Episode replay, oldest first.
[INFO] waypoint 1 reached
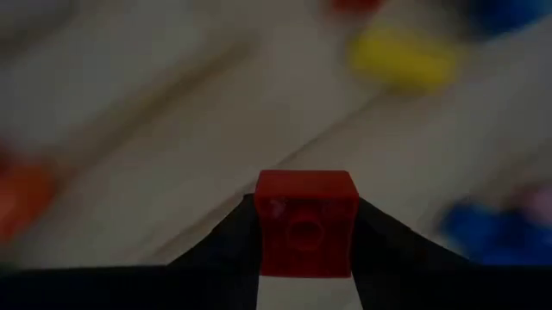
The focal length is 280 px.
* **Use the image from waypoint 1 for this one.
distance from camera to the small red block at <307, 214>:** 3.4 inches
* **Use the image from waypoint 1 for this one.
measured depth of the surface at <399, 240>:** 2.6 inches
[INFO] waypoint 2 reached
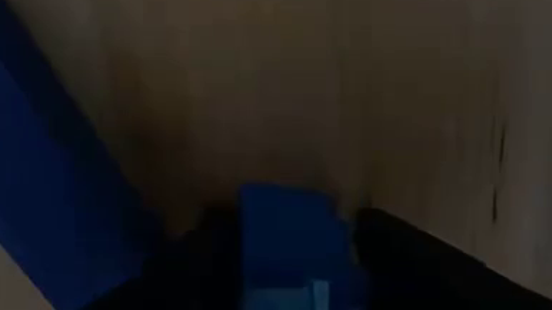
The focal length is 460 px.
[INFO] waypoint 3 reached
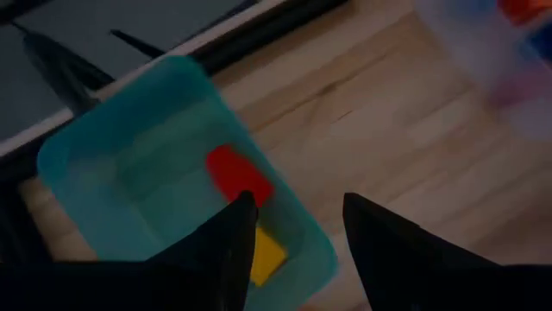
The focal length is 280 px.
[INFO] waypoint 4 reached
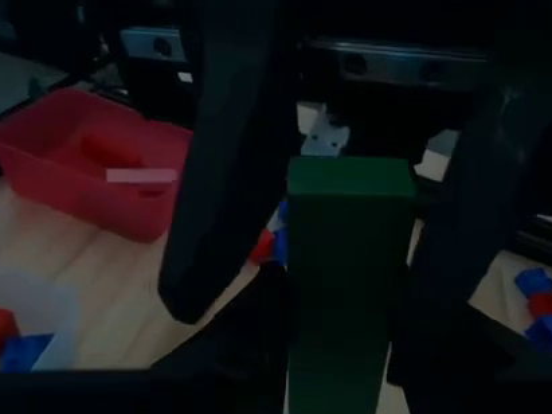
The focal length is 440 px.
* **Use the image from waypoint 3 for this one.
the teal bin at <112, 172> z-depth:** 9.6 inches
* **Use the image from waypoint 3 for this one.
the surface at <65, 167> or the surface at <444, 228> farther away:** the surface at <444, 228>
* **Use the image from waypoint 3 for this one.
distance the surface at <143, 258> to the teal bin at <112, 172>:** 3.1 inches
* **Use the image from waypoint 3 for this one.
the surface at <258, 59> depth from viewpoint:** 10.0 inches
